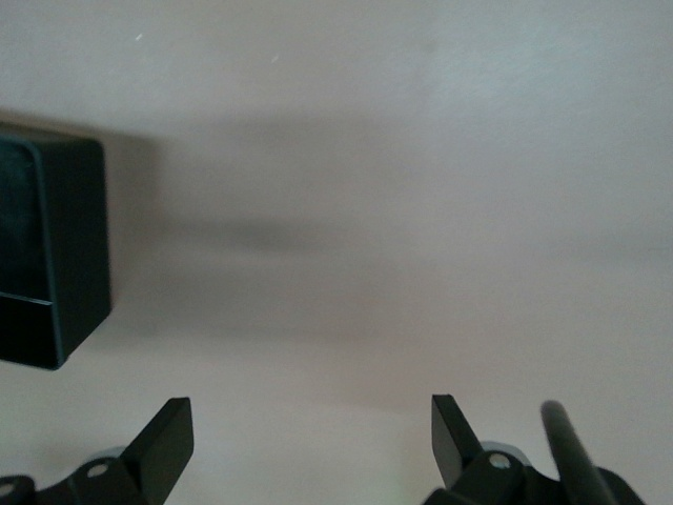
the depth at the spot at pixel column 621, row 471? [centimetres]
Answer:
Roughly 51.4 centimetres.
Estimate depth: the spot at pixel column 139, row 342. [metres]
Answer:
Its depth is about 0.532 metres.
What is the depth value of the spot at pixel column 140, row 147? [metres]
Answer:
0.438 metres, roughly.
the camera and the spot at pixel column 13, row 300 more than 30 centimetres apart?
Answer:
yes
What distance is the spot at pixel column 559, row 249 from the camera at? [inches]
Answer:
Somewhere near 16.7 inches.
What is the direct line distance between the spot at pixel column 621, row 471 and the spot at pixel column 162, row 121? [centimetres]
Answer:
Around 69.3 centimetres, point to point.
